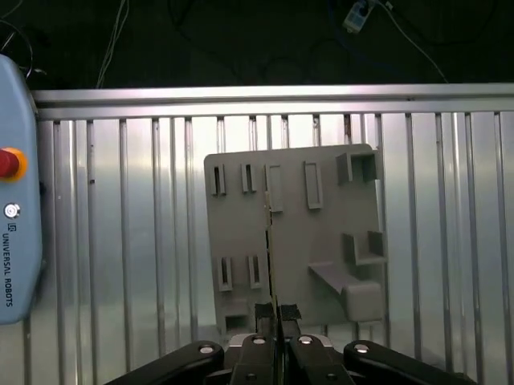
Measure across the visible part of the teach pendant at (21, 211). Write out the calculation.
True size: about 26.7 cm
Endpoints: (21, 74), (21, 319)
Size in pixels = 319 - 74 = 245 px
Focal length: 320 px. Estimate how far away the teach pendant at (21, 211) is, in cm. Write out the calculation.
Depth = focal length * true size / size in pixels = 320 * 26.7 / 245 = 34.9 cm
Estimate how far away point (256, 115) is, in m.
0.392
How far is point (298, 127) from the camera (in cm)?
39.3
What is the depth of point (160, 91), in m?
0.385
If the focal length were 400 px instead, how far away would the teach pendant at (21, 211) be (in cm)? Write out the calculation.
Depth = focal length * true size / size in pixels = 400 * 26.7 / 245 = 43.6 cm
